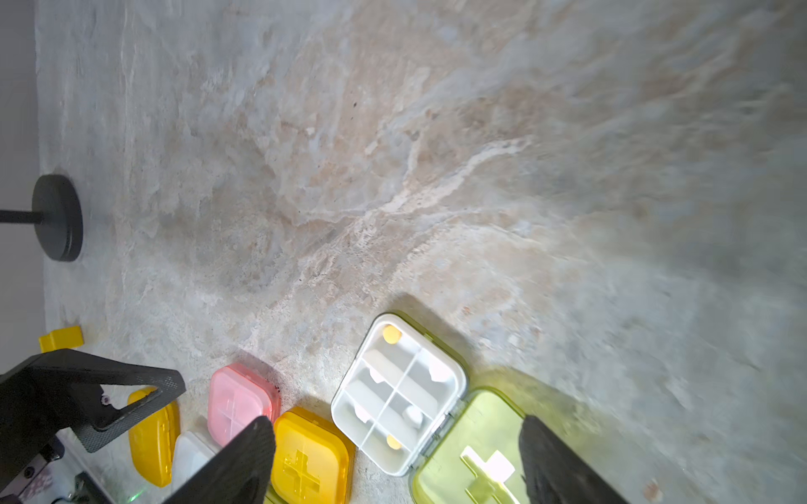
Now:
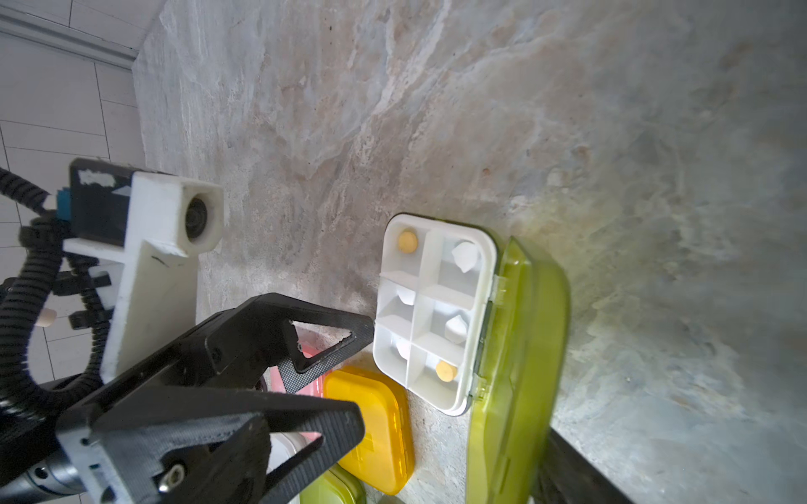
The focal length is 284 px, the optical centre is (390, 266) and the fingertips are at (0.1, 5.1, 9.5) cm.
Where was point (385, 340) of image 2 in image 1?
[345, 400]
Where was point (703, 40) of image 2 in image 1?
[619, 305]
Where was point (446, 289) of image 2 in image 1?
[414, 384]
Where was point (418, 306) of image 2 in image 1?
[385, 386]
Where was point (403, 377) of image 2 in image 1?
[359, 438]
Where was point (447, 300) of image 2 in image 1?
[413, 394]
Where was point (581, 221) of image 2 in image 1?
[522, 375]
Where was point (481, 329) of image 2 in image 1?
[438, 426]
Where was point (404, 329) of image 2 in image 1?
[367, 397]
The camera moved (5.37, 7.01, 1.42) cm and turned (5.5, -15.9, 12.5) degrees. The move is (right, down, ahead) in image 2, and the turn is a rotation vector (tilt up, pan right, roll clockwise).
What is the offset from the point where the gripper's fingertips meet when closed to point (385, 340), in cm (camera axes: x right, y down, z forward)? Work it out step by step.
Same point in image 1: (345, 400)
Lens distortion: small
Without the rotation = (345, 400) rotated by (-5.5, 15.9, -12.5) degrees = (459, 435)
Parallax in y = 435 − 340 = 95 px
Pixels from centre = 435 − 266 = 169 px
Depth = (focal length × move down − pixels from centre × move ahead) ÷ parallax = (284 × 7.01 − 169 × 1.42) ÷ 95 = (1990.84 − 239.98) ÷ 95 = 1750.86 ÷ 95 = 18.4 cm
Right of the camera ≈ -0.3 cm
Down from the camera ≈ 4.5 cm
Offset = (right, down, depth) − fingertips = (-0.3, 4.5, 18.4) − (0.1, 5.1, 9.5) = (-0.4, -0.6, 8.9) cm
Between the fingers? no
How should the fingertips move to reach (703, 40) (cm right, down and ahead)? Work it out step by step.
Same point in image 1: (619, 305)
Lens distortion: small, but non-square pixels can throw off triangulation
Estimated depth ≈ 9.3 cm
Right of the camera ≈ 10.3 cm
Down from the camera ≈ -6.9 cm
Offset = (right, down, depth) − fingertips = (10.3, -6.9, 9.3) − (0.1, 5.1, 9.5) = (10.2, -12.0, -0.2) cm
Between the fingers? no
